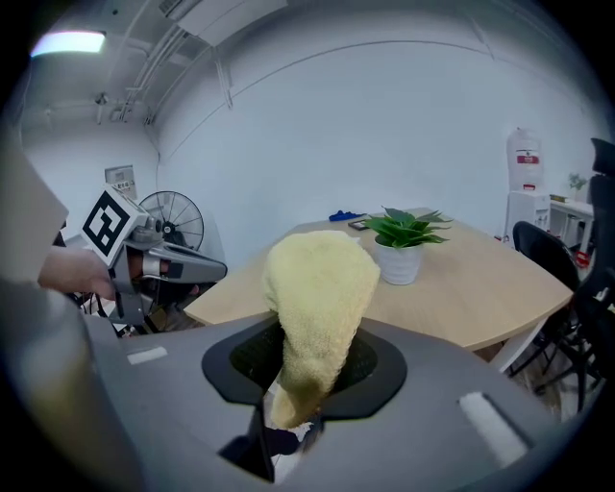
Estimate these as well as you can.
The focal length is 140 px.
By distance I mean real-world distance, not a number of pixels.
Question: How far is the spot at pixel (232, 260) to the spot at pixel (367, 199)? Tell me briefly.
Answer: My estimate is 1631 millimeters.

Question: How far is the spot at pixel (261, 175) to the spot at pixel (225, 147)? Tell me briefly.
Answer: My estimate is 538 millimeters.

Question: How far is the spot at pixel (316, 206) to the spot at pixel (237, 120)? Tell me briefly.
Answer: My estimate is 1109 millimeters.

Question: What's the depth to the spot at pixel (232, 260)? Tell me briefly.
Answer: Its depth is about 1671 millimeters.

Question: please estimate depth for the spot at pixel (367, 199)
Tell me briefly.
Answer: Around 1003 millimeters.

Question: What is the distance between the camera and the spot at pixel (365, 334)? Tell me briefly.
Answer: The spot at pixel (365, 334) sits about 68 millimeters away.

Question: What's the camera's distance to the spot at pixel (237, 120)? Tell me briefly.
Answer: Estimated at 1038 millimeters.

